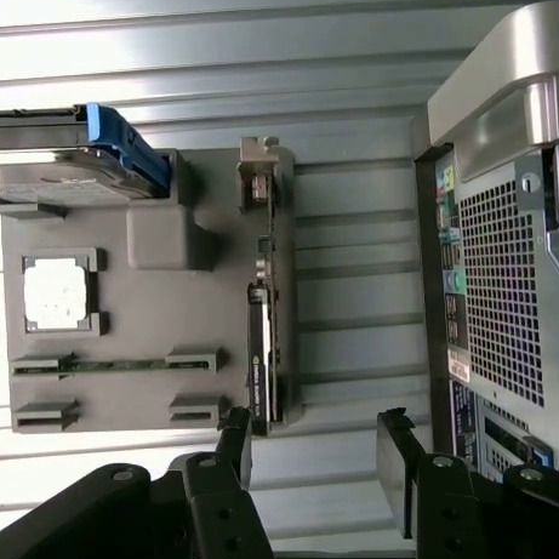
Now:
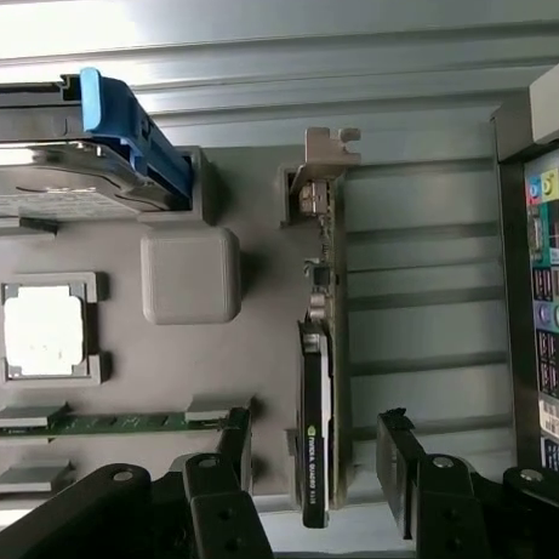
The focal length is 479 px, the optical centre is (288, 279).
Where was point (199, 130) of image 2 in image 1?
[181, 135]
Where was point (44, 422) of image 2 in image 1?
[55, 364]
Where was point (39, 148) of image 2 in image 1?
[58, 152]
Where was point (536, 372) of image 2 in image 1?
[446, 328]
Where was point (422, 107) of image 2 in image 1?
[357, 116]
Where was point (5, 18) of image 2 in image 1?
[24, 46]
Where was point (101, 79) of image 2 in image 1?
[100, 108]
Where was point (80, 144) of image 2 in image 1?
[86, 149]
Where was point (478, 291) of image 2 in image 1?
[400, 264]
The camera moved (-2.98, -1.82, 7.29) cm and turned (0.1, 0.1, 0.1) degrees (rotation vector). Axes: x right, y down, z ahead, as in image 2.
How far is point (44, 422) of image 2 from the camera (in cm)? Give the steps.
Same point in image 1: (55, 364)
Lens distortion: small
Corrected for the turn = (55, 364) rotated by (-0.1, -0.1, -0.1) degrees = (54, 365)
Disparity in y = 365 - 422 = -57 px
Pixels from centre = 365 - 279 = 86 px
Depth = (focal length · move down - pixels from centre · move ahead) / disparity = (479 · (-1.82) - 86 · 7.29) / (-57) = (-871.78 - 626.94) / (-57) = -1498.72 / (-57) = 26.3 cm
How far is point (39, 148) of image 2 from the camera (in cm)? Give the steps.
Same point in image 1: (58, 152)
Lens distortion: small
Corrected for the turn = (58, 152) rotated by (-0.1, -0.1, -0.1) degrees = (57, 153)
Disparity in x = 57 - 39 = 18 px
Pixels from centre = 57 - 288 = -231 px
Depth = (focal length · move right - pixels from centre · move ahead) / disparity = (479 · (-2.98) - (-231) · 7.29) / 18 = (-1427.42 - (-1683.99)) / 18 = 256.57 / 18 = 14.3 cm
